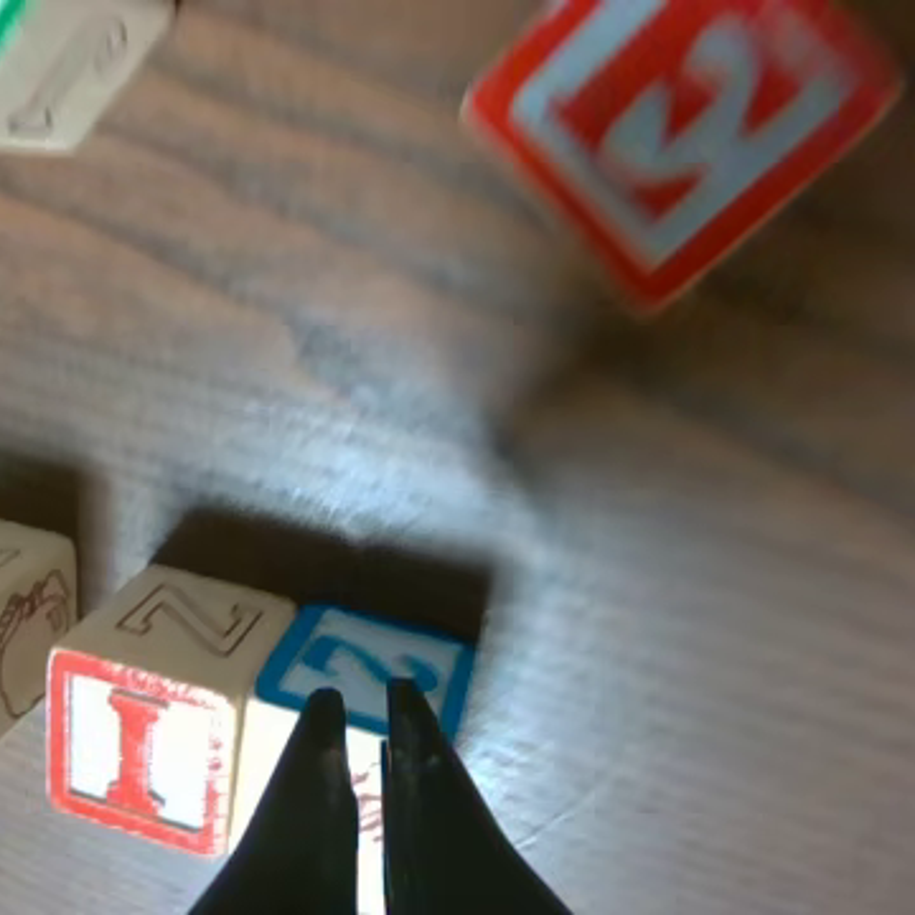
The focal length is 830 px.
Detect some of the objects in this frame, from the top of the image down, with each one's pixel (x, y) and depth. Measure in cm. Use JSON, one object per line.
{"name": "wooden alphabet block", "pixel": [664, 135], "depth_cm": 8.0}
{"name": "wooden alphabet block", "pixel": [354, 654], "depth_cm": 12.7}
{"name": "wooden alphabet block", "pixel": [151, 690], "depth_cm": 11.7}

